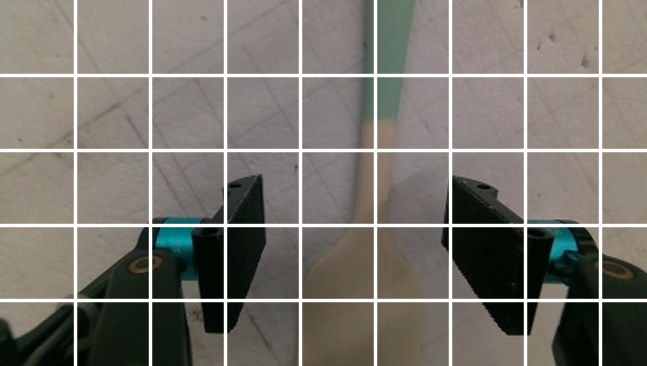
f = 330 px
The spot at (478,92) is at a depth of 11.2 centimetres.
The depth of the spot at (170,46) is 11.1 centimetres.
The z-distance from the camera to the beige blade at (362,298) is 11.3 centimetres.
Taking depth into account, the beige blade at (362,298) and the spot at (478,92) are 8.0 centimetres apart.
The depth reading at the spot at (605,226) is 11.3 centimetres.
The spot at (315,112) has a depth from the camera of 11.2 centimetres.
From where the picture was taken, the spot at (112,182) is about 11.3 centimetres away.
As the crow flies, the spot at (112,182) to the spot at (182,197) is 2.5 centimetres.
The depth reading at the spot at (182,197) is 11.3 centimetres.
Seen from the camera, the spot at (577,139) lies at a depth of 11.2 centimetres.
